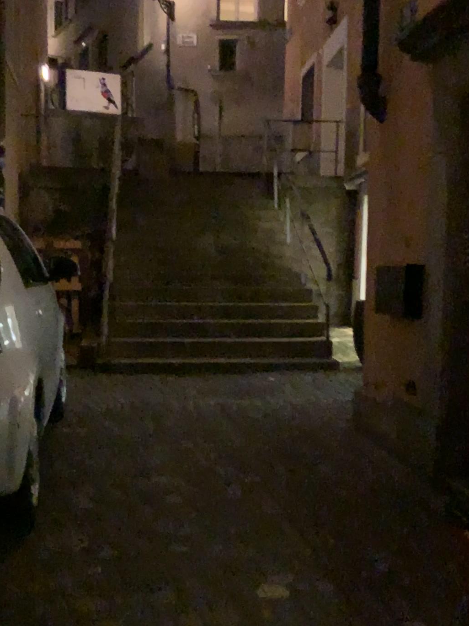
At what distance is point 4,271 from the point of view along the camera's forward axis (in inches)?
127

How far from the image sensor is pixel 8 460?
2829 millimetres

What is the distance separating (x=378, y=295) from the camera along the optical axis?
4.66 meters

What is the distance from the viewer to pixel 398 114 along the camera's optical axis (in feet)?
14.4

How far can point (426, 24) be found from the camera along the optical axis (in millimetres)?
2377

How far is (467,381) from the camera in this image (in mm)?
3846

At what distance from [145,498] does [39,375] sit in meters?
1.43

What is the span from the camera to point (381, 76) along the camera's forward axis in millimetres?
4599

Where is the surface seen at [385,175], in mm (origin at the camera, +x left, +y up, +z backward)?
(-925, 842, -4583)

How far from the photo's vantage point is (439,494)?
358 cm

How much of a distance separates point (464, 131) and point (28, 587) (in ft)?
9.82

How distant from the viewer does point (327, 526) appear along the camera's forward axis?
10.8 ft

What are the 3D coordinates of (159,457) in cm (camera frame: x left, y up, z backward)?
(44, -84, -424)

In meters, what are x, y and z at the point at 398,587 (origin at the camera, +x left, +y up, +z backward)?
(-0.61, -1.02, -2.72)

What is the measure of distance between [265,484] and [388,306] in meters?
1.39
